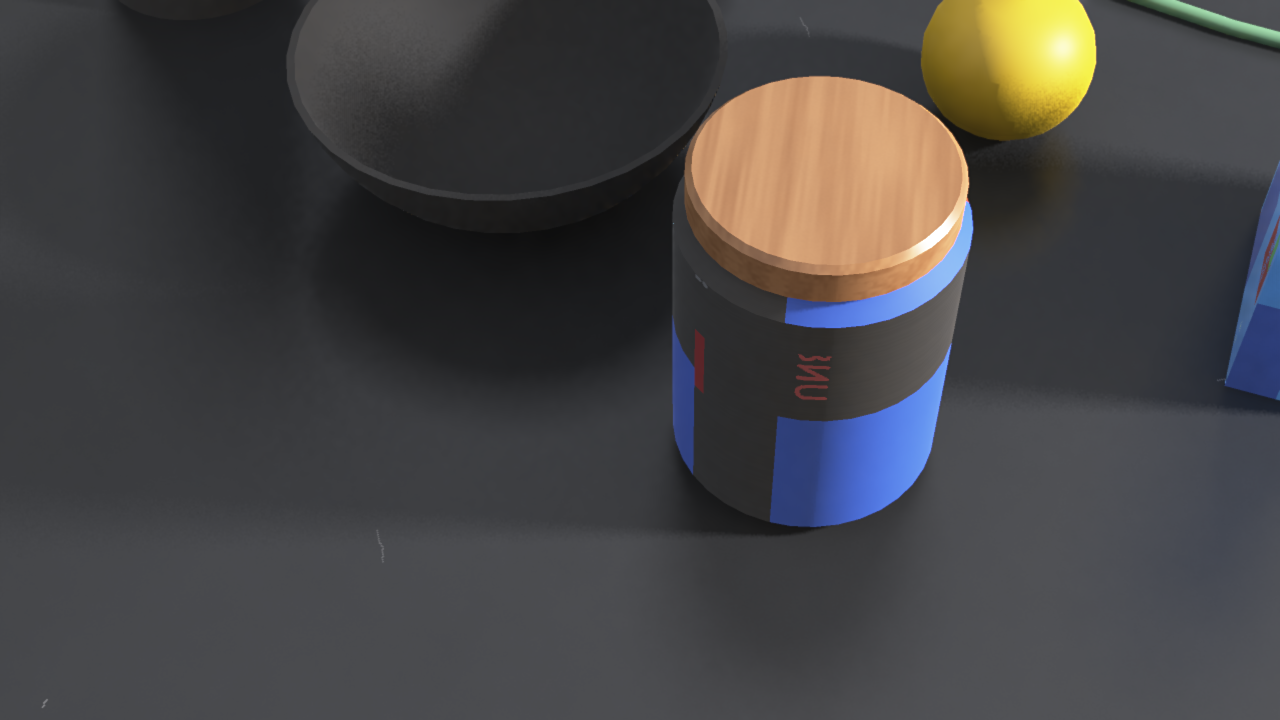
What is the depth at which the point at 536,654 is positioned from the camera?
0.53 metres

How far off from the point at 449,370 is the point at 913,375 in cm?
17.9

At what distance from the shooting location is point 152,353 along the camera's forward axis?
2.012 feet

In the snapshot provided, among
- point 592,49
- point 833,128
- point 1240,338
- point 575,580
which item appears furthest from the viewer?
point 592,49

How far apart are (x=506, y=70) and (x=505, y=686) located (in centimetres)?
28.2

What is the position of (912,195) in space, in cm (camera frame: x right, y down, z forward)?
(7.7, -4.7, 48.1)

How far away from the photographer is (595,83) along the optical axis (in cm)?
69.3

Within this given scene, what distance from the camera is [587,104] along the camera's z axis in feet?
2.26

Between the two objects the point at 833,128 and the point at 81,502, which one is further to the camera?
the point at 81,502

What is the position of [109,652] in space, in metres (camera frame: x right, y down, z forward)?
(-0.167, 0.092, 0.535)

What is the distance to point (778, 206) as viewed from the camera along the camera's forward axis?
48.0 centimetres

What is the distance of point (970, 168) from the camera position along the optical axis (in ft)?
2.19

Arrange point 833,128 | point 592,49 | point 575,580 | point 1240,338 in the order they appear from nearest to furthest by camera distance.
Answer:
point 833,128
point 575,580
point 1240,338
point 592,49

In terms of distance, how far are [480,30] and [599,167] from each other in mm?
86

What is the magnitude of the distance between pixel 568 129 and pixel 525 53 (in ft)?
0.15

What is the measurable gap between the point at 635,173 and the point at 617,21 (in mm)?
119

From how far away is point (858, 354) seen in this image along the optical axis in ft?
1.60

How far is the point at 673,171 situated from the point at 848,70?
94 millimetres

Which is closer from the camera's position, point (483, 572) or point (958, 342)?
point (483, 572)

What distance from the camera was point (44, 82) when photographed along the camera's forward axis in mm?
709

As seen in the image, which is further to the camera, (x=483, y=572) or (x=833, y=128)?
(x=483, y=572)

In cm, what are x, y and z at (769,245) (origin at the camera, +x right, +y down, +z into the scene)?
(3.6, -3.2, 47.0)

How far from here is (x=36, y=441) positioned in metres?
0.59
